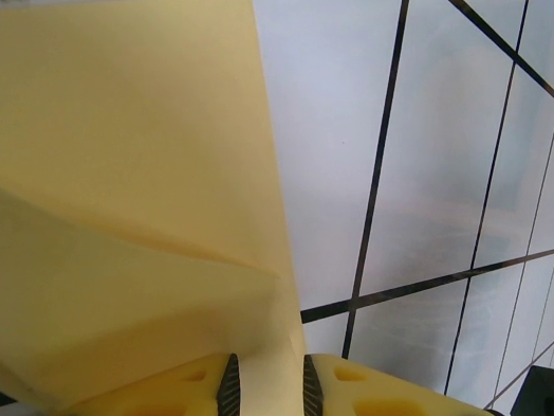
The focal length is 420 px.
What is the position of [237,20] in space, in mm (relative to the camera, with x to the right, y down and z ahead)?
(-7, -35, 79)

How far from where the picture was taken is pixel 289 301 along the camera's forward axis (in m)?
0.103

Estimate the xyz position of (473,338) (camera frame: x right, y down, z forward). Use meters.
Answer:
(0.105, 0.070, 0.224)

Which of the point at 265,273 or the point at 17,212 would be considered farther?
the point at 265,273

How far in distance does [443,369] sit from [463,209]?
0.080 metres

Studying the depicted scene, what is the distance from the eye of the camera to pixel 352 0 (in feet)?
0.336

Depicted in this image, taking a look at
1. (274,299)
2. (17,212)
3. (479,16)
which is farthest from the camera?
(479,16)

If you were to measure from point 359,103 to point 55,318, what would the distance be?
0.286 ft

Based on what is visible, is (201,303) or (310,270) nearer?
(201,303)

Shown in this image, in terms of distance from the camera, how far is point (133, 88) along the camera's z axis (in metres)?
0.066

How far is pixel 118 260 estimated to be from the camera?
0.226 ft

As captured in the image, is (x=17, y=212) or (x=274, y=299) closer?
(x=17, y=212)

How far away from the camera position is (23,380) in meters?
0.061

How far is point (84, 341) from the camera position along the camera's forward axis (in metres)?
0.066

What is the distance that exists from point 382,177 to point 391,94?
0.94 inches

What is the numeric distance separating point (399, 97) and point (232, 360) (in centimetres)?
8.8

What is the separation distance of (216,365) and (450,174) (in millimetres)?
122

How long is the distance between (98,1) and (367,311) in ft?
0.371

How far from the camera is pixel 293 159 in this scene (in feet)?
0.320

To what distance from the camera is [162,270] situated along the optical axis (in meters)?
0.075

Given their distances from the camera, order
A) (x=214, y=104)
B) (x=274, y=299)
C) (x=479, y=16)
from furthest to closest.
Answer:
(x=479, y=16), (x=274, y=299), (x=214, y=104)

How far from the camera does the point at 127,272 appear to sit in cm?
7.0

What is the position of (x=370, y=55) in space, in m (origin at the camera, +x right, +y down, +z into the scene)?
(0.025, -0.040, 0.112)
